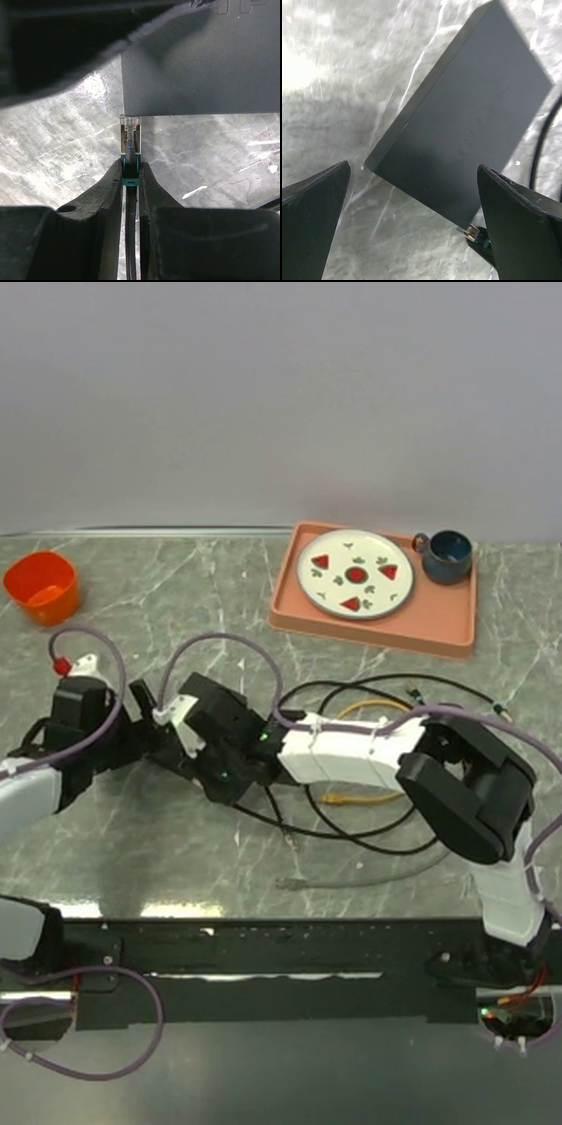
From where the camera is, is the plug seen at (130, 137) the more distant one compared to the spot at pixel (236, 65)? Yes or no?
Yes.
Judging from the image, how far is the spot at pixel (121, 242) from the plug seen at (130, 137), in centimetres? Round it. Number only.
6
Of the spot at pixel (268, 86) and the spot at pixel (252, 172), which has the smaller depth?
spot at pixel (268, 86)
Depth reading at the spot at pixel (121, 242), in centimetres? Round it. Number only.
9
